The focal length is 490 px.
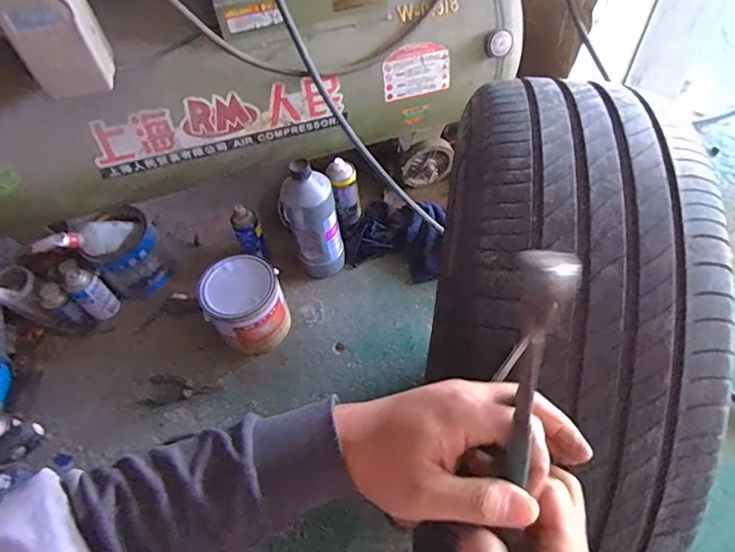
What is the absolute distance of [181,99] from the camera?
2.906 ft

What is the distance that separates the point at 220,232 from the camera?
4.265 feet

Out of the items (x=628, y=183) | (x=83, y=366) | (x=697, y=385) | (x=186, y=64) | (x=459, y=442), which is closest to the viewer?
(x=459, y=442)

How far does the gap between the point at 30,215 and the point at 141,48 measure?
1.489 feet

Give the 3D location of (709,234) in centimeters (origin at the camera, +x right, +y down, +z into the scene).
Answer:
(26.5, -3.2, 37.9)

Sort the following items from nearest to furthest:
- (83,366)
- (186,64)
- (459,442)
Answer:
(459,442)
(186,64)
(83,366)

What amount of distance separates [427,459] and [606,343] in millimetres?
168

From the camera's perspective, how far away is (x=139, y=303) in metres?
1.153

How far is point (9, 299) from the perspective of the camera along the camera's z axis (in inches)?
41.58

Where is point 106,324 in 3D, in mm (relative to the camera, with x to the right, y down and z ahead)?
(-607, 112, 1139)

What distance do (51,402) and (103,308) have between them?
0.722 ft

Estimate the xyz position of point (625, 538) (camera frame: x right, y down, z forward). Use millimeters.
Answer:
(195, 198, 369)

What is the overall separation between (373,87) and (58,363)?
2.928 ft

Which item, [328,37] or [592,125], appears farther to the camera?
[328,37]

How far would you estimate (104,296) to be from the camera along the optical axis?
109.2 centimetres

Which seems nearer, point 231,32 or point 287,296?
point 231,32

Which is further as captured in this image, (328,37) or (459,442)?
(328,37)

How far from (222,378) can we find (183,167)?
0.436m

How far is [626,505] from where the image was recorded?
0.363 m

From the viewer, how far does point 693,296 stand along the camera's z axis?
0.359 meters

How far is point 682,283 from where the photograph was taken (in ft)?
1.183

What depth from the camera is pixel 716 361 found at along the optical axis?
1.161ft

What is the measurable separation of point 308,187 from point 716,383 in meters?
0.751
